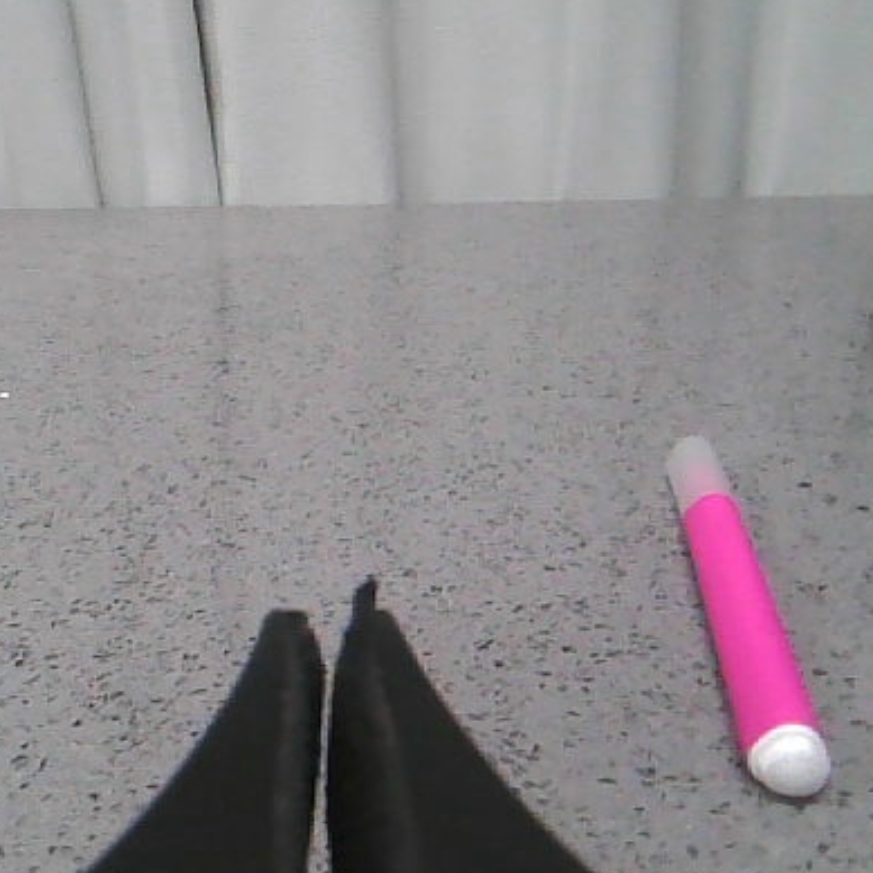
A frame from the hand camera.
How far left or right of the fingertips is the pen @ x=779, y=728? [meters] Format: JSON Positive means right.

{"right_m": 0.089}

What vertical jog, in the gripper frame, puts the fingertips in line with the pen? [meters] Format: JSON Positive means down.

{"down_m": 0.069}

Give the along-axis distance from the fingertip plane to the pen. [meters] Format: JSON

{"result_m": 0.081}

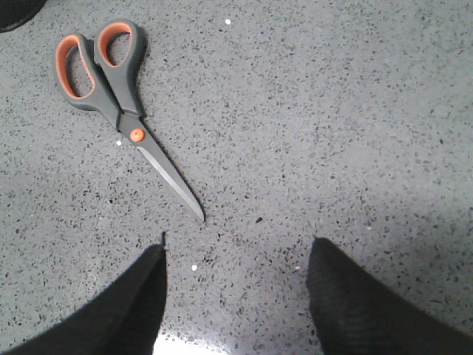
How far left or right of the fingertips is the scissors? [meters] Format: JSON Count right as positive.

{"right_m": -0.094}

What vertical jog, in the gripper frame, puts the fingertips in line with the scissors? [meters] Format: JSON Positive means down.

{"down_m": -0.026}

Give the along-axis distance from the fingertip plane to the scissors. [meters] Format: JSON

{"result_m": 0.182}

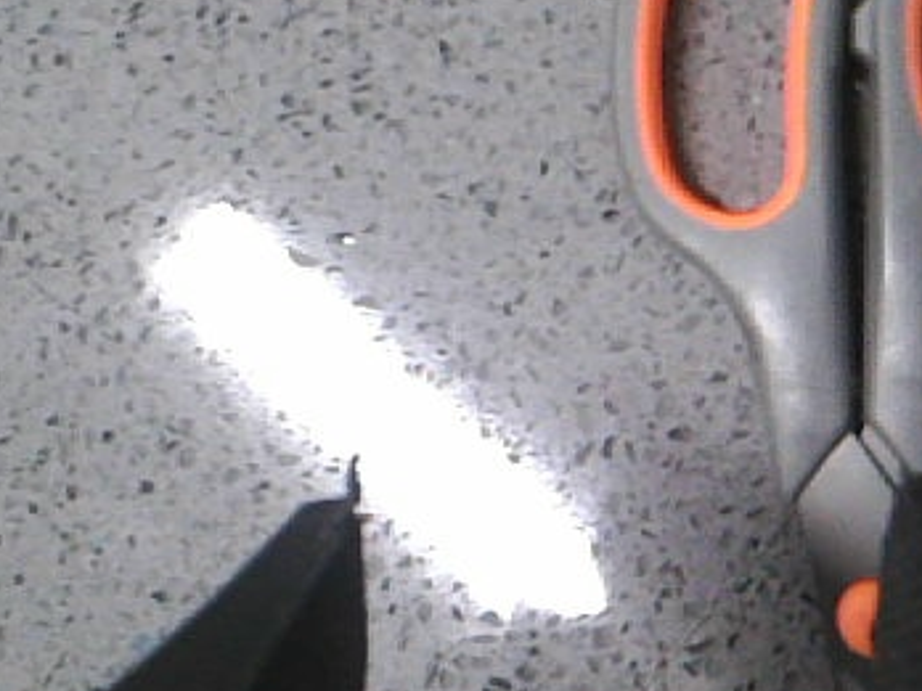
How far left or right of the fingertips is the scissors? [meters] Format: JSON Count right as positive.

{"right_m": 0.031}

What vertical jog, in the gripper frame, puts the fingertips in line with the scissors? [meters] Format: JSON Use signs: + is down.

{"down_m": -0.002}

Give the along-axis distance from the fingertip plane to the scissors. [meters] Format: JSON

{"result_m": 0.068}

